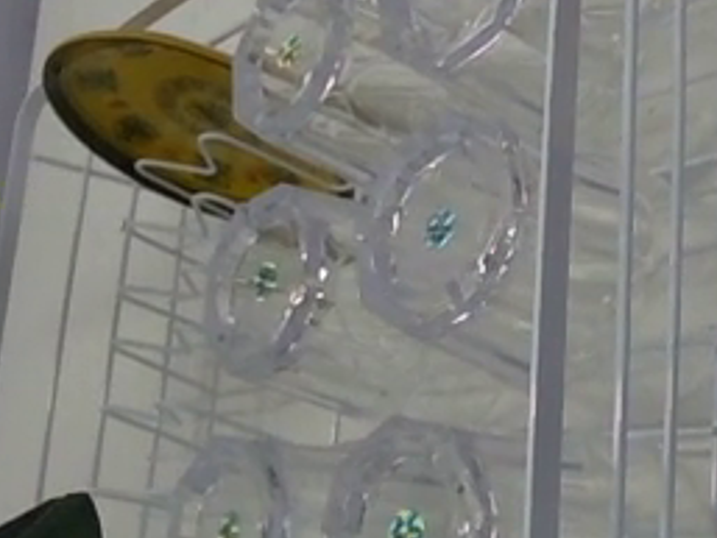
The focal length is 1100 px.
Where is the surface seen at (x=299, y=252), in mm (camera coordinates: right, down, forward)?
(-19, -5, 358)

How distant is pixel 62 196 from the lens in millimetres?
862

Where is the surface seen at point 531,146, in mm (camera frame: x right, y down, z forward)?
(47, -33, 298)

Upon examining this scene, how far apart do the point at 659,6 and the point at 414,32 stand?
12.0 cm

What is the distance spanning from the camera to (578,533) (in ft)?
1.242

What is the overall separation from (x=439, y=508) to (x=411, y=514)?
0.41 inches

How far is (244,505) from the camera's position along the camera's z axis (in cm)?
34.8

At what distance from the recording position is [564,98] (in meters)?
0.272

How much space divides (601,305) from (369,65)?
4.68 inches

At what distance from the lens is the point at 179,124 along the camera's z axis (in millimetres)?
440

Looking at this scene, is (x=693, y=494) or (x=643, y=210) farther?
(x=643, y=210)

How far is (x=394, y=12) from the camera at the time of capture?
0.344 metres

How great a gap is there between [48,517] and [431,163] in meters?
0.205

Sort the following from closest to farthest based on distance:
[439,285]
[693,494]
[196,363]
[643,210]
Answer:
[439,285] < [693,494] < [643,210] < [196,363]

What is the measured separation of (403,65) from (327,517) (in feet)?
0.492

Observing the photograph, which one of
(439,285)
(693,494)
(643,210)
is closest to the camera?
(439,285)

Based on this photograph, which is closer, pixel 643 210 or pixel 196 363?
pixel 643 210

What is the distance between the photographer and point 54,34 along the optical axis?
3.165 feet

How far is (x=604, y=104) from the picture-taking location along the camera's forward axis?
0.417 meters

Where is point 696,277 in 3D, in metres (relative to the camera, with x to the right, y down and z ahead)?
(0.114, 0.003, 0.364)

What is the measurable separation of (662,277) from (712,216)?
0.027 meters

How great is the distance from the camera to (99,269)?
774mm
